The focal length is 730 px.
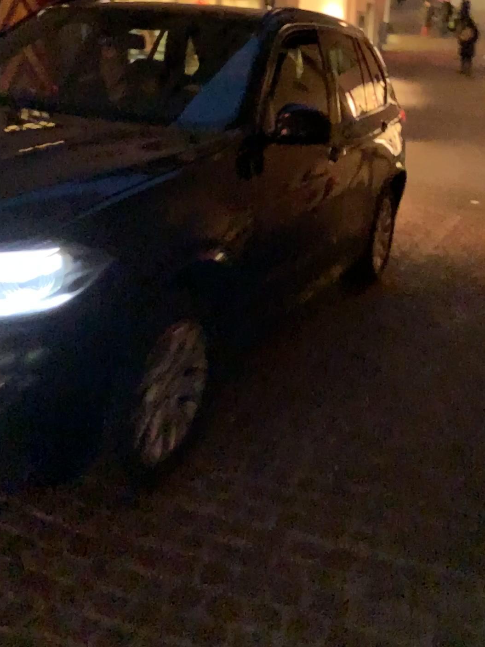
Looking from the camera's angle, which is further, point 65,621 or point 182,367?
point 182,367

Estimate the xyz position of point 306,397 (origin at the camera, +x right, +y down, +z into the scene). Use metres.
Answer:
(0.28, 0.33, 3.24)

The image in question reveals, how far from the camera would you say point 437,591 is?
2.00 metres

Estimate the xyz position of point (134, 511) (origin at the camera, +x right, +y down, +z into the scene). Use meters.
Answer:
(-0.35, 0.61, 2.42)

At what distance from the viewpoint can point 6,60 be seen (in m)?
3.71

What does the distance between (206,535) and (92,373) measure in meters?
0.63

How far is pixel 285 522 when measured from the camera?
2344 millimetres

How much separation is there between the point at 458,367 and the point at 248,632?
2.07 m

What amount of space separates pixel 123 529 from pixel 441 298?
294cm

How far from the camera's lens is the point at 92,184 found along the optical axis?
222 cm

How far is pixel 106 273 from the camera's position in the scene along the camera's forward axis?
6.91ft

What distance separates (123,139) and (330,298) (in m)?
2.34

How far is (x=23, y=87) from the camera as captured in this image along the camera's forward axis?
336 cm

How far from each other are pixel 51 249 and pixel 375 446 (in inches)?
57.0

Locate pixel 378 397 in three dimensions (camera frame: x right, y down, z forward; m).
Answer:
(0.60, 0.33, 3.23)

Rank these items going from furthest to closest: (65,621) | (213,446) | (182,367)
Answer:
(213,446), (182,367), (65,621)

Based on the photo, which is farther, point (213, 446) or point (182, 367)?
point (213, 446)

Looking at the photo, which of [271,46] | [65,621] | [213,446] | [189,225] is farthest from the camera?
[271,46]

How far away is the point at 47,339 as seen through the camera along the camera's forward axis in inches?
78.6

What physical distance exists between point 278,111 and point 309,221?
1.92 feet

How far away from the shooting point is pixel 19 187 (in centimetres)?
217

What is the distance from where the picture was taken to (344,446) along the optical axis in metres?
2.81

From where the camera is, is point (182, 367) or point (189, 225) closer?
point (189, 225)
